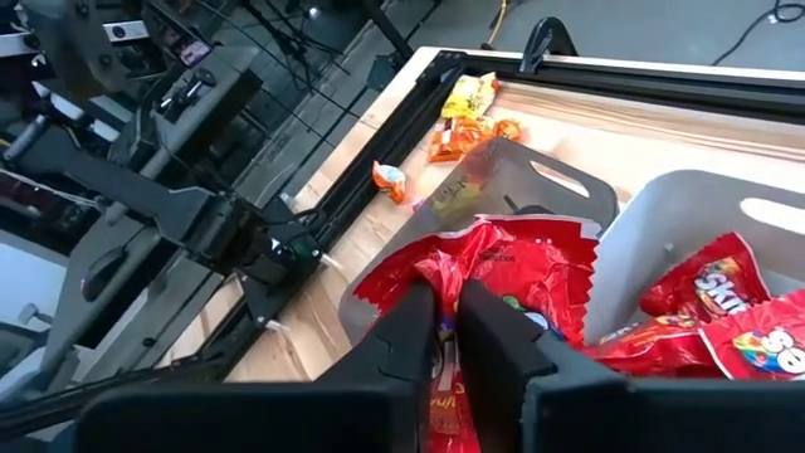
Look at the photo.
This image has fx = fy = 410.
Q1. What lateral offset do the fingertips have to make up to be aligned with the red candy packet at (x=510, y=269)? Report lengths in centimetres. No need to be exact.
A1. right 2 centimetres

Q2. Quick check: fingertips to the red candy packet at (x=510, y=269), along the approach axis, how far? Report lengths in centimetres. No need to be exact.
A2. 2 centimetres

